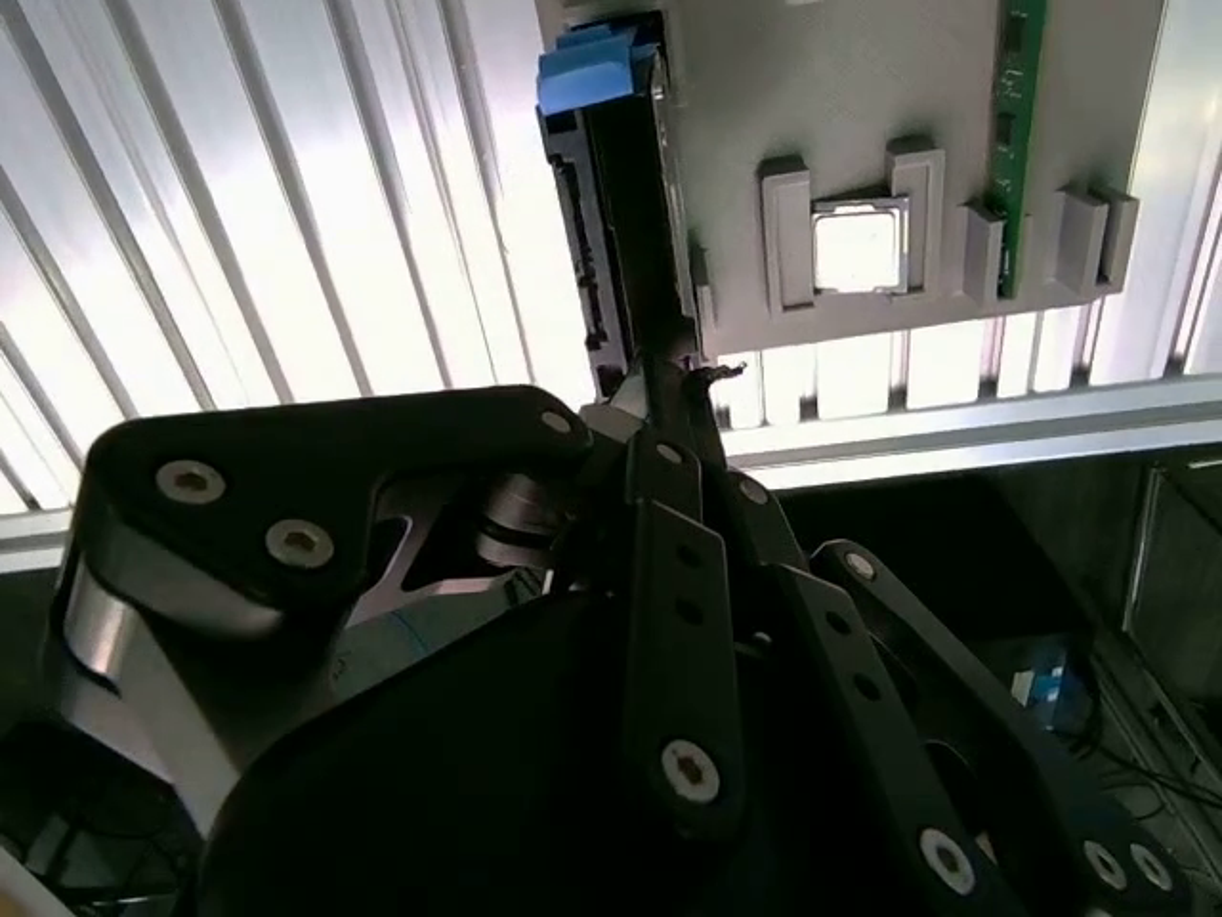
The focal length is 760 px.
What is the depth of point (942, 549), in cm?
117.0
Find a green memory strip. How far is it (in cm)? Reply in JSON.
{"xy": [1007, 170], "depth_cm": 26.3}
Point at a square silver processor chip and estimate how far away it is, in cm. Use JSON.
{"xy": [860, 234], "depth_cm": 28.4}
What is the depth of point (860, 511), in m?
1.307
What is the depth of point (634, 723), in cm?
6.6
